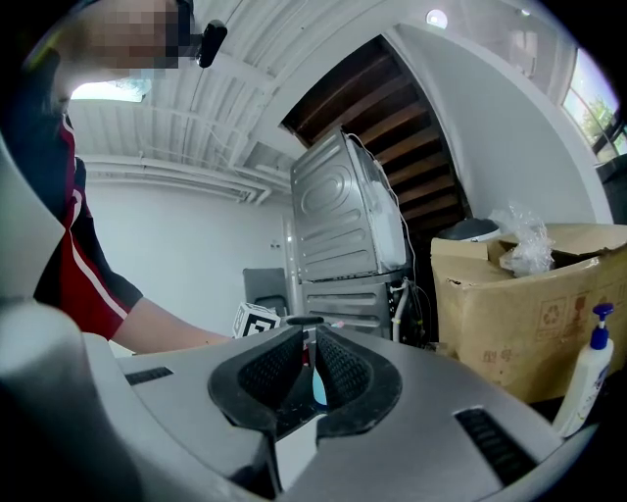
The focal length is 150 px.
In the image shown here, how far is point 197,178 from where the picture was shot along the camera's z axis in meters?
1.526

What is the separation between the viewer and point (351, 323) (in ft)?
2.019

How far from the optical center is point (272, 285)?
6.948 ft

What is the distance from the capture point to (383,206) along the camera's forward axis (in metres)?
0.674

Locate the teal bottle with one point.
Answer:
[316,383]

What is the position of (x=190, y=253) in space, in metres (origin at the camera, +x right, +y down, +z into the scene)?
(-1.603, 0.038, 1.604)

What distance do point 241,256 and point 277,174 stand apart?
1.290m

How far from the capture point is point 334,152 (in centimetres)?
72.2

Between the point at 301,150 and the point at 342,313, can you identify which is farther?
the point at 301,150

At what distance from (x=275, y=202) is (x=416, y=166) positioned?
92.47 inches

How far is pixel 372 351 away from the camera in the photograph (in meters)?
0.070

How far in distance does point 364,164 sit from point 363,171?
0.089 metres

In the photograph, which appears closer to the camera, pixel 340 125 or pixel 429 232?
pixel 340 125

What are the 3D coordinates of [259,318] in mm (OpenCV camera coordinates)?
(-97, 120, 241)

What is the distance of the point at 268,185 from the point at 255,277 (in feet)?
4.529

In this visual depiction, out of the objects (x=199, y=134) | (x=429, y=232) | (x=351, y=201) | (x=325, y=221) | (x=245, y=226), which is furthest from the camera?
(x=245, y=226)

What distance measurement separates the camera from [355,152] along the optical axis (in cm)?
68.2

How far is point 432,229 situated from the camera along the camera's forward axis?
175.5 cm
